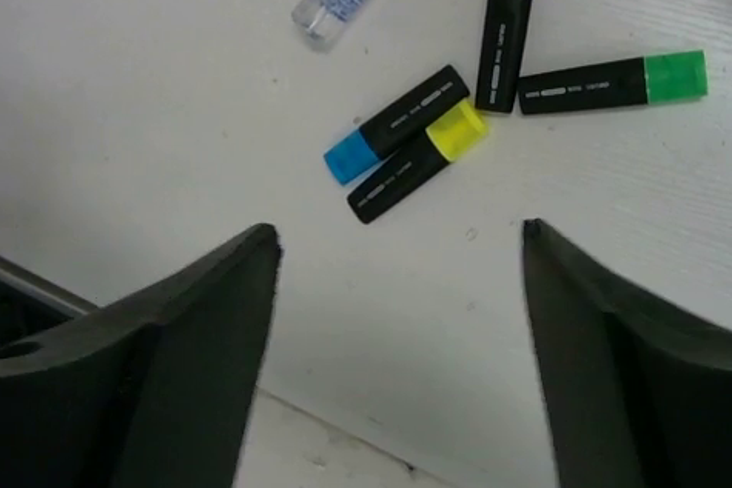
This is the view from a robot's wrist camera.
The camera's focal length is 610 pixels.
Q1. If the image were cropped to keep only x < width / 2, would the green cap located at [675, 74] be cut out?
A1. yes

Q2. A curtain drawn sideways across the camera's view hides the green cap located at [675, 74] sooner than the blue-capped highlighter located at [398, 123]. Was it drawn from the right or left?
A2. right

